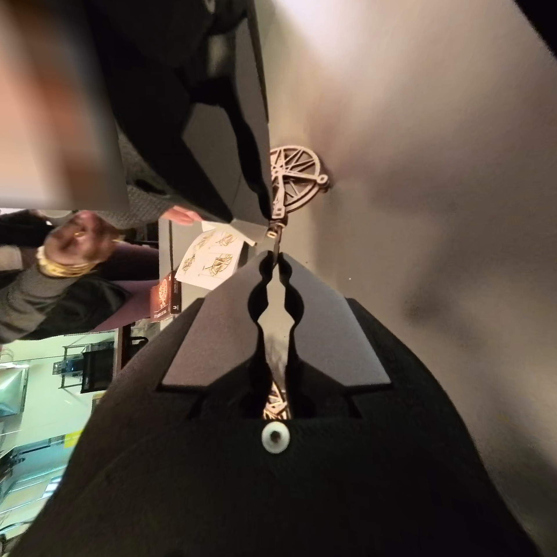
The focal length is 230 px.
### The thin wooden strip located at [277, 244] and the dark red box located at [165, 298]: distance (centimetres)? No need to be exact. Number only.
45

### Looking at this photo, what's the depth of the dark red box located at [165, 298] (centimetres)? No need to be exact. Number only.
52

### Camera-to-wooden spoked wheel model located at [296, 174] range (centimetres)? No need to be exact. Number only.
17

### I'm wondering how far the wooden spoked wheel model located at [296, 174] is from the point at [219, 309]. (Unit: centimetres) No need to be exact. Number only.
12

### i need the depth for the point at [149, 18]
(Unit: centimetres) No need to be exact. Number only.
5

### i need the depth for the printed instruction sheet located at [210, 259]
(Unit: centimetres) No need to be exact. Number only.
30

